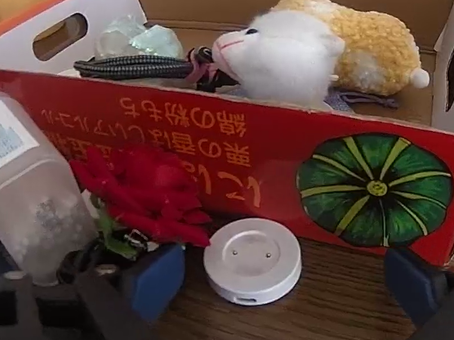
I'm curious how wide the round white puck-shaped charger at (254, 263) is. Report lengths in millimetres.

About 40 millimetres.

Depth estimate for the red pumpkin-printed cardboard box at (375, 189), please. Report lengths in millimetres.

About 152 millimetres.

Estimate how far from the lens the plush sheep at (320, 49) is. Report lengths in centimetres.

About 19.9 centimetres.

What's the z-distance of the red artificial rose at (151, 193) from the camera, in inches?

About 5.8 inches.

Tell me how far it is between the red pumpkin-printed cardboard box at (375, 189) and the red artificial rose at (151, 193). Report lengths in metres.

About 0.082 metres.

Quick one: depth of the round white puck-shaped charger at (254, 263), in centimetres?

About 16.6 centimetres.

